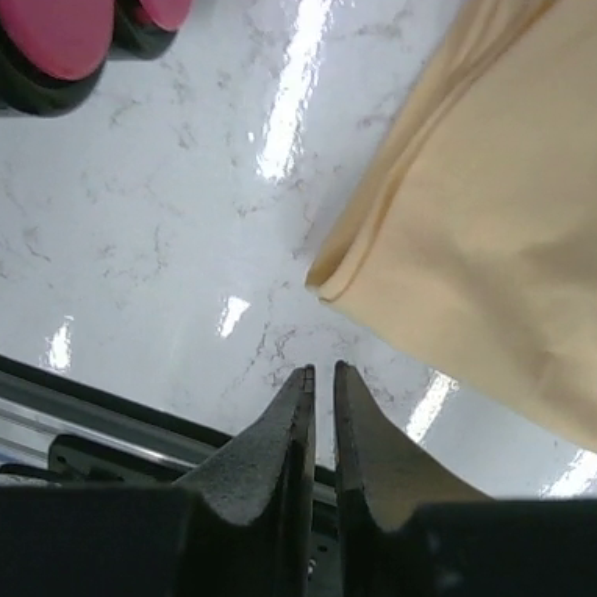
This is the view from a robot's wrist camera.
Seen from the wrist camera, the cloth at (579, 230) is offset from the fingertips by 10.6 centimetres right.
In the gripper's forward direction, the gap from the tips to the cloth measures 10.5 centimetres.
